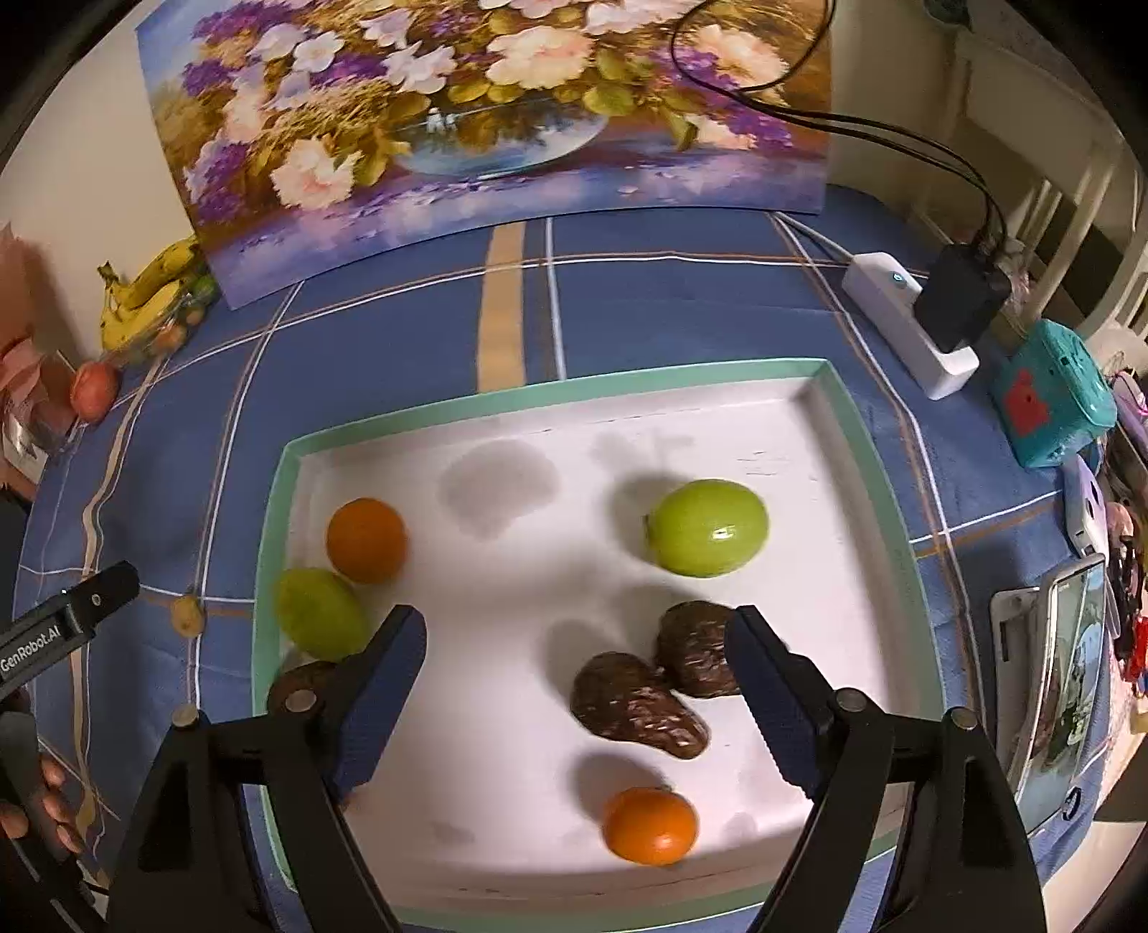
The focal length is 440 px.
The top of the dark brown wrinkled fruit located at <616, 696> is 3.0 cm above the table.
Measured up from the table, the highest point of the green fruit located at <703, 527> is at 3.5 cm.
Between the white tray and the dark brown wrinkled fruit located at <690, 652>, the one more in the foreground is the dark brown wrinkled fruit.
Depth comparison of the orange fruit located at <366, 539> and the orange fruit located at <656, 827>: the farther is the orange fruit located at <366, 539>.
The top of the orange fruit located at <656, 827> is 3.2 cm above the table.
